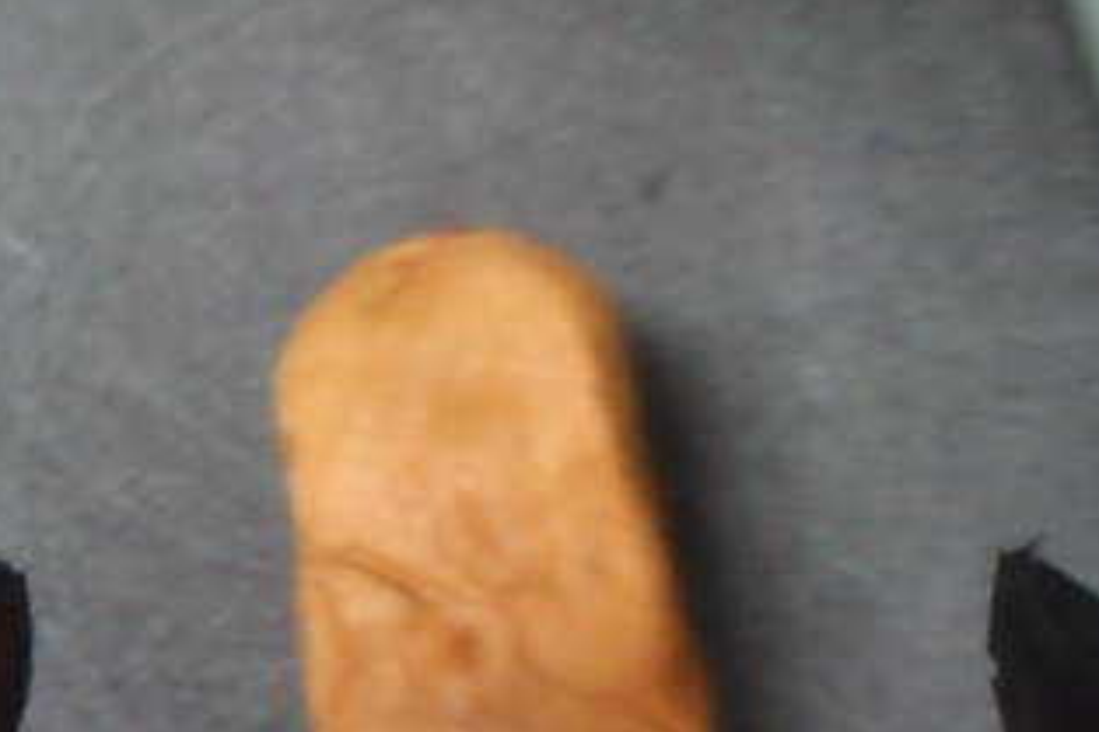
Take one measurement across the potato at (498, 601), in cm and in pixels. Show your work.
Actual size ≈ 4.6 cm
Endpoints: (301, 641), (669, 567)
Size in the image = √((669 − 301)² + (641 − 567)²) = 375 px
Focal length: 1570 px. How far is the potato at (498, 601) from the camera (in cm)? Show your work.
Distance = focal length × actual size ÷ size in the image = 1570 × 4.6 ÷ 375 = 19.3 cm
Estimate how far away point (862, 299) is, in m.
0.25
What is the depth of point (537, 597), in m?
0.19
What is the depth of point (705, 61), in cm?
26.0
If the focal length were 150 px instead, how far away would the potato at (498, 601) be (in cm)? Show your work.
Distance = focal length × actual size ÷ size in the image = 150 × 4.6 ÷ 375 = 1.8 cm
